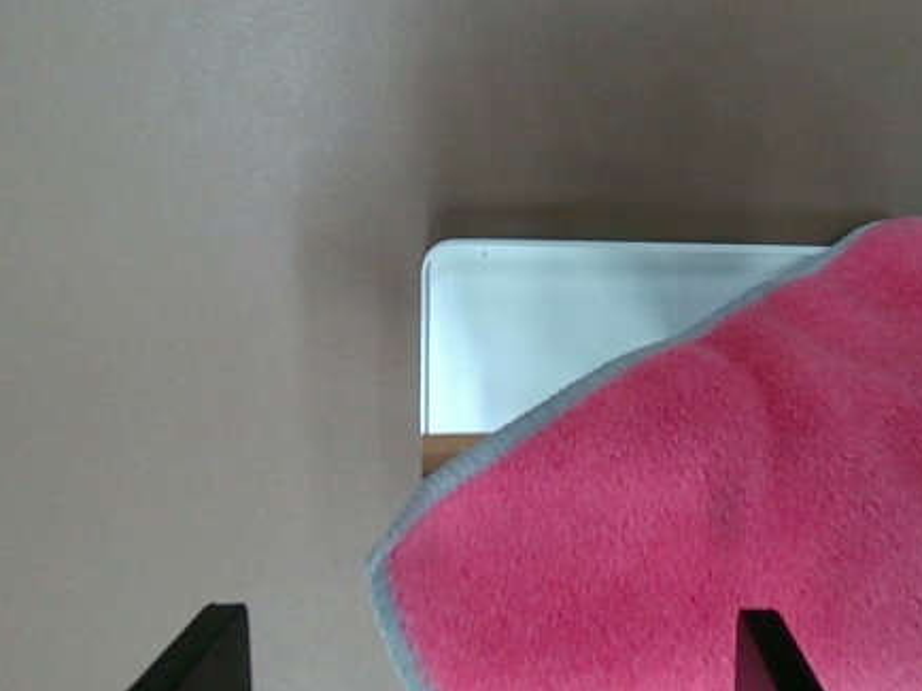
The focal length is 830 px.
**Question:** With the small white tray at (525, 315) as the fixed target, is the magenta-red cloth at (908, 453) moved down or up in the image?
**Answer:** up

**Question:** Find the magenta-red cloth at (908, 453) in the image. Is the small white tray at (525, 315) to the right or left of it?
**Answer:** left

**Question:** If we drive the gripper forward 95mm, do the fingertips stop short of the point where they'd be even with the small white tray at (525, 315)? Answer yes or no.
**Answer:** Yes

